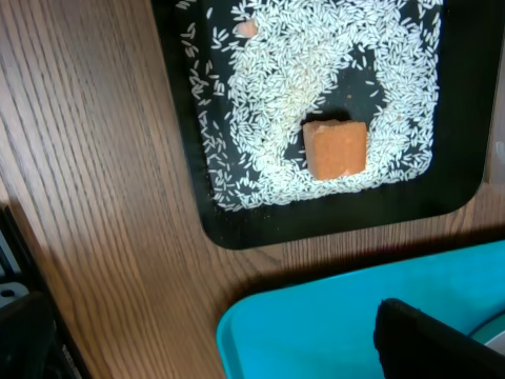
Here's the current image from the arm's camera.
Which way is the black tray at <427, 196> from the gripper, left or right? right
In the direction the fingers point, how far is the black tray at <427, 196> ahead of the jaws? 164 mm
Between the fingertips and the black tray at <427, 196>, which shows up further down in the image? the fingertips
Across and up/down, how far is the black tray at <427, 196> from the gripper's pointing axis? right 165 mm and down 47 mm
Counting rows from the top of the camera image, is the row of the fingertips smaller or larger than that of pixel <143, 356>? smaller
